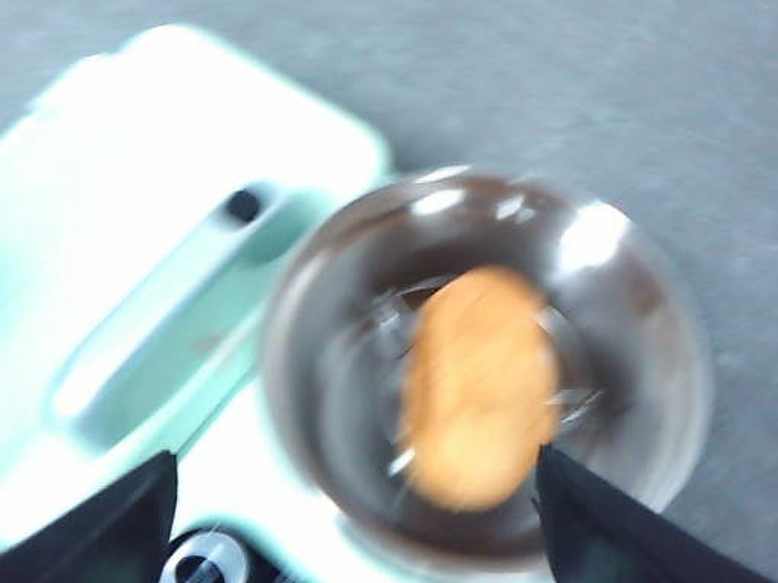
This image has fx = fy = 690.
Check whether the width of the orange-brown potato is under 0.08 m. Yes or no?
yes
How long is the orange-brown potato, as best you can tell?
0.088 m, roughly.
